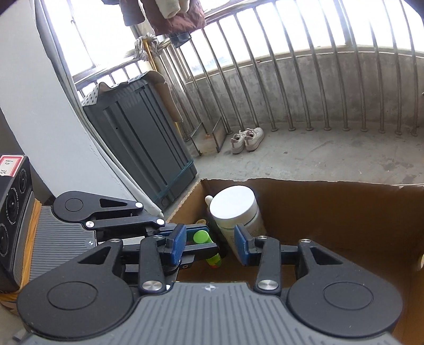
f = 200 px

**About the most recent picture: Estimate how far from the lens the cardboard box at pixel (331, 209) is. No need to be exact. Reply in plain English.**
From the lens, the cardboard box at pixel (331, 209) is about 18 cm away.

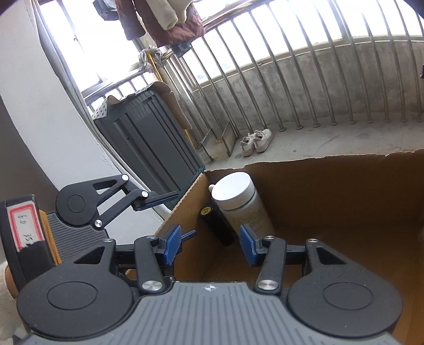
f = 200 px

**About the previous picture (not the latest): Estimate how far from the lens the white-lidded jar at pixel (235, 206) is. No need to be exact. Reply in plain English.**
From the lens, the white-lidded jar at pixel (235, 206) is about 20 cm away.

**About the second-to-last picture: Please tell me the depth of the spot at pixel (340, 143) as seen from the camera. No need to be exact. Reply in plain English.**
The camera is separated from the spot at pixel (340, 143) by 101 cm.

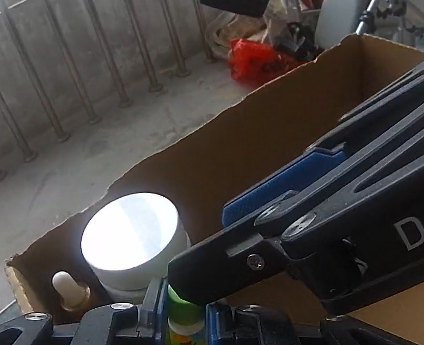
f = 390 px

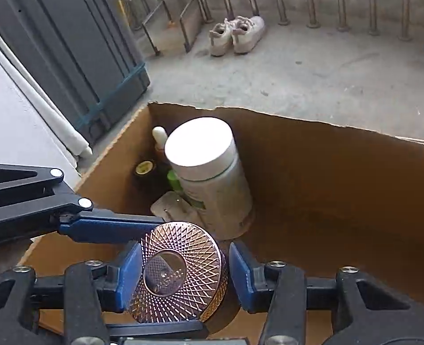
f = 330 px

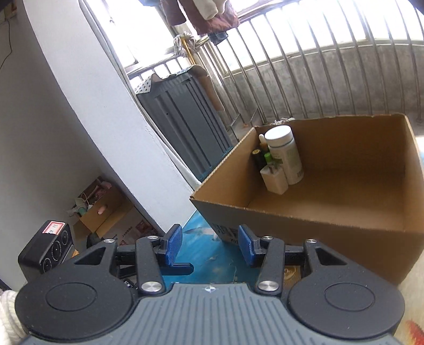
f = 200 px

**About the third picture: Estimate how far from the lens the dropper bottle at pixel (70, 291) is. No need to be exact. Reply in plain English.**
The distance from the camera to the dropper bottle at pixel (70, 291) is 17 cm.

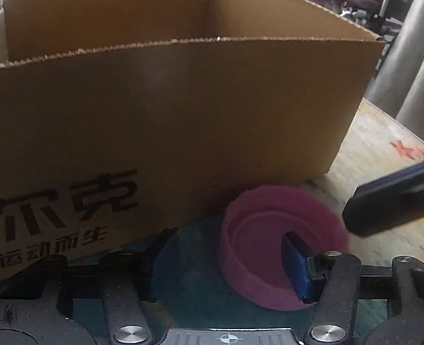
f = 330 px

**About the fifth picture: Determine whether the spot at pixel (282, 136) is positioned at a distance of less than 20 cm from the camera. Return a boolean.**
False

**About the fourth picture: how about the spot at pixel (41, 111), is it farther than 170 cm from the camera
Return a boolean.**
False

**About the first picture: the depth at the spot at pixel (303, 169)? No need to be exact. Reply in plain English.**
The spot at pixel (303, 169) has a depth from the camera of 99 cm.

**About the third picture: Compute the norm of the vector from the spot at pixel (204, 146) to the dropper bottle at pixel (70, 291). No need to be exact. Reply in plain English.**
The direct distance between the spot at pixel (204, 146) and the dropper bottle at pixel (70, 291) works out to 11 cm.

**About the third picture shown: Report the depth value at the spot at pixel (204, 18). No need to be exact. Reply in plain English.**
By my estimate, the spot at pixel (204, 18) is 153 cm from the camera.

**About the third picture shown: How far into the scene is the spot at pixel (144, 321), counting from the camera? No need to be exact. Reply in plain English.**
The distance from the camera to the spot at pixel (144, 321) is 10 cm.

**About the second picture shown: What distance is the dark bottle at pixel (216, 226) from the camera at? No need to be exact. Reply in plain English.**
Along the camera's viewing axis, the dark bottle at pixel (216, 226) is 27 cm out.

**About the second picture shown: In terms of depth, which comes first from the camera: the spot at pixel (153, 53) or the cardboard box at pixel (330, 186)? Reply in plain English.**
The nearer to the camera, of the spot at pixel (153, 53) and the cardboard box at pixel (330, 186), is the cardboard box at pixel (330, 186).

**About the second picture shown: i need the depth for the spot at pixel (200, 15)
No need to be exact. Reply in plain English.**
Seen from the camera, the spot at pixel (200, 15) lies at a depth of 117 cm.

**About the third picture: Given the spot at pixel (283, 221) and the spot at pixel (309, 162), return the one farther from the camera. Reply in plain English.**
Comparing how far the spot at pixel (283, 221) and the spot at pixel (309, 162) are from the camera, the farther is the spot at pixel (309, 162).

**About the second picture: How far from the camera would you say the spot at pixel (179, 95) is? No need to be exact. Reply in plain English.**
Seen from the camera, the spot at pixel (179, 95) lies at a depth of 167 cm.

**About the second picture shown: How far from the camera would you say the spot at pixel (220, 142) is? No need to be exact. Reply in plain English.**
From the lens, the spot at pixel (220, 142) is about 152 cm away.

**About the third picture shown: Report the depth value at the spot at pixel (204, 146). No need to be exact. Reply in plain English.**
Seen from the camera, the spot at pixel (204, 146) lies at a depth of 23 cm.

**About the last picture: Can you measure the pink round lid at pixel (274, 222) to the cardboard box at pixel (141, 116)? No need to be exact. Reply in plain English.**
The direct distance between the pink round lid at pixel (274, 222) and the cardboard box at pixel (141, 116) works out to 10 cm.

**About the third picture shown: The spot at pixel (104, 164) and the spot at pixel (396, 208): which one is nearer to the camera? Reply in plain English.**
The nearer to the camera, of the spot at pixel (104, 164) and the spot at pixel (396, 208), is the spot at pixel (396, 208).

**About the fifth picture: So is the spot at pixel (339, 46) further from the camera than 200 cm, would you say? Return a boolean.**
False

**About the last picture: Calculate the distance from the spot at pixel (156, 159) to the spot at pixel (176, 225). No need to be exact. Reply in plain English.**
The 3D distance between the spot at pixel (156, 159) and the spot at pixel (176, 225) comes to 6 cm.

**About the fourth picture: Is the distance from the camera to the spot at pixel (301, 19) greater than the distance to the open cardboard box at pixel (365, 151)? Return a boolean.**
True

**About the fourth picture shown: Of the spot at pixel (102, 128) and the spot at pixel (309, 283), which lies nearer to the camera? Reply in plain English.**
Depth-wise, of the spot at pixel (102, 128) and the spot at pixel (309, 283), the nearer is the spot at pixel (309, 283).

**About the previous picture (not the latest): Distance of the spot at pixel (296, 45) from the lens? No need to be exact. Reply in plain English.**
From the lens, the spot at pixel (296, 45) is about 114 cm away.

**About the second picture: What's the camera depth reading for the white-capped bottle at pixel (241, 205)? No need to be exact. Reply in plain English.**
The distance from the camera to the white-capped bottle at pixel (241, 205) comes out to 21 cm.

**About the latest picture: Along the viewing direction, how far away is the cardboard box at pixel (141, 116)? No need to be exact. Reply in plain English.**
The z-distance from the camera to the cardboard box at pixel (141, 116) is 12 cm.

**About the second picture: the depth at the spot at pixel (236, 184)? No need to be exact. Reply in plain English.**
The estimated depth of the spot at pixel (236, 184) from the camera is 22 cm.

